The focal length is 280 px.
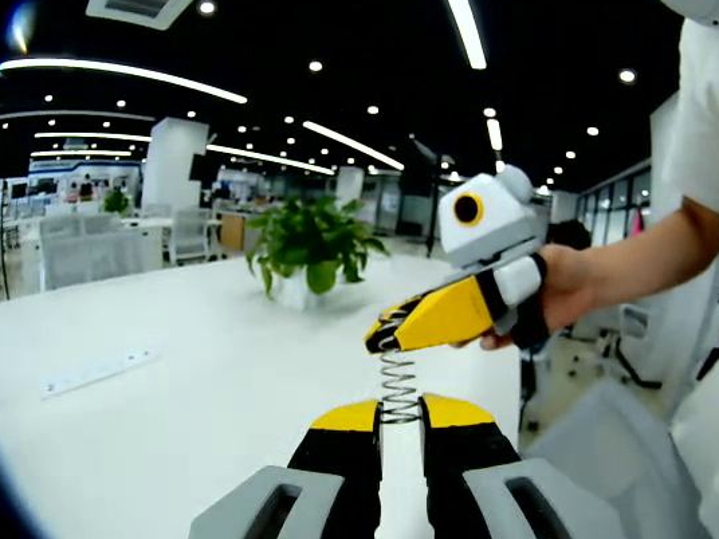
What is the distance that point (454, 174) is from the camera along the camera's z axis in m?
5.274

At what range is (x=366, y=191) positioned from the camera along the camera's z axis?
5372mm

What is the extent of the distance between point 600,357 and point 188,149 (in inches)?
276.87

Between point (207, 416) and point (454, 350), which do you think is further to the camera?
point (454, 350)

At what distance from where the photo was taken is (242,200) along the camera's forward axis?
5835mm

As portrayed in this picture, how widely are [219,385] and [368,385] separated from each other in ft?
0.799

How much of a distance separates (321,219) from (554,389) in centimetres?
191.8

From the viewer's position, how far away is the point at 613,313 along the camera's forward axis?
1.389m

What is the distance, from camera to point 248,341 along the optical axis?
53.9 cm

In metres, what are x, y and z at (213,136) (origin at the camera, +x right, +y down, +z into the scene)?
(-3.266, -2.850, 5.149)

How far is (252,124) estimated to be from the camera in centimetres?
498.2

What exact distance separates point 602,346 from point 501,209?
281.1cm

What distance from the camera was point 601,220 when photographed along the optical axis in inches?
152.48

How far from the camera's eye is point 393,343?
0.117m

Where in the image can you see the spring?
(397,382)

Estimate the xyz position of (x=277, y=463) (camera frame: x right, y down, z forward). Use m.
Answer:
(-0.102, 0.220, 0.262)

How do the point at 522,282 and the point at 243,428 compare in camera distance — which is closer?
the point at 522,282

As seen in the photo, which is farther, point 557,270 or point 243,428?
point 243,428
